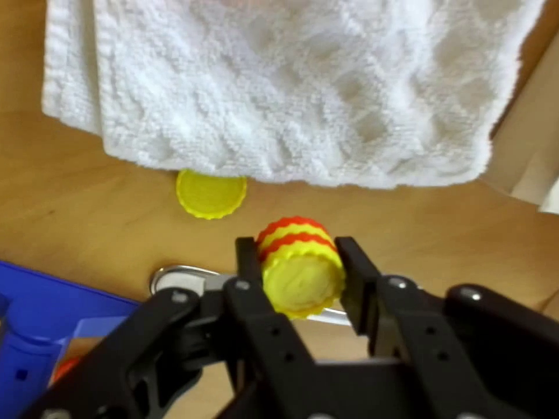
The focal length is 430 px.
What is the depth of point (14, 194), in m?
0.187
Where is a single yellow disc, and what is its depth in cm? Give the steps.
Pixel: (211, 198)
Endpoints: (176, 192), (243, 200)
Span in the image = sqrt((243 - 176)^2 + (200 - 192)^2) = 67 px
True span: about 3.1 cm
Depth = focal length * true span / span in the image = 430 * 3.1 / 67 = 19.9 cm
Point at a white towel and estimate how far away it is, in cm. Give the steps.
Pixel: (288, 98)
Endpoints: (43, 93), (511, 93)
Span in the image = 511 - 43 = 468 px
True span: about 17.1 cm
Depth = focal length * true span / span in the image = 430 * 17.1 / 468 = 15.7 cm
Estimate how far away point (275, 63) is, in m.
0.156
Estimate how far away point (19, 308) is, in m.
0.178
